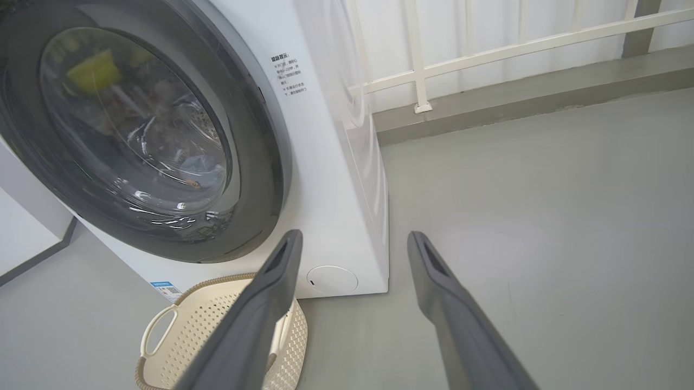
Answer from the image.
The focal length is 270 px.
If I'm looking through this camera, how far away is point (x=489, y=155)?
About 84.1 centimetres
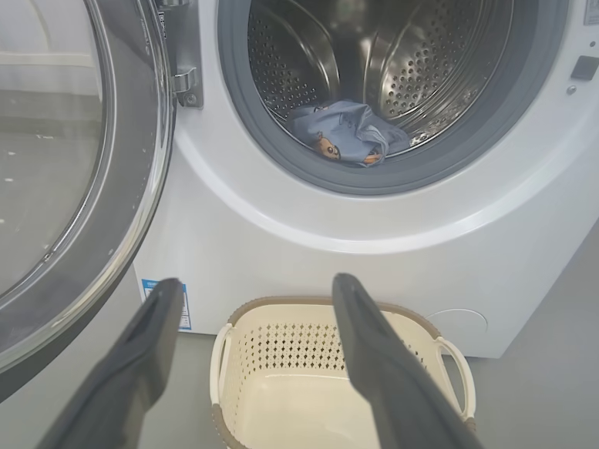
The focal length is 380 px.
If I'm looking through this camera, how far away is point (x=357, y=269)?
About 49.3 centimetres
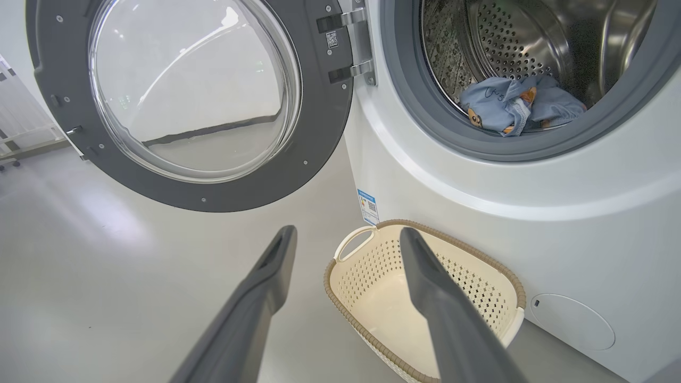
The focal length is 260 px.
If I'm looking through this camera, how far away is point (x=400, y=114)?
About 41.8 centimetres
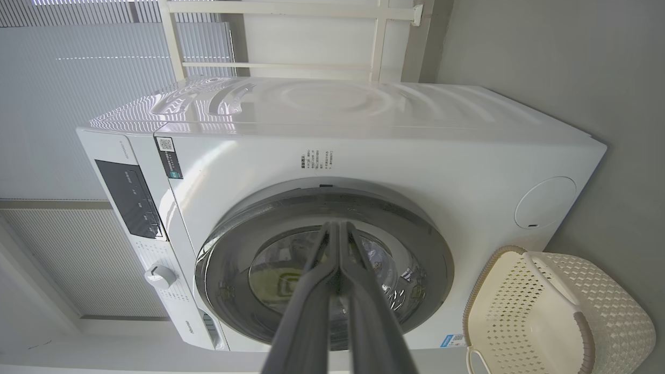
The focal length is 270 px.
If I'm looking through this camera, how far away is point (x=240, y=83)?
About 57.2 centimetres
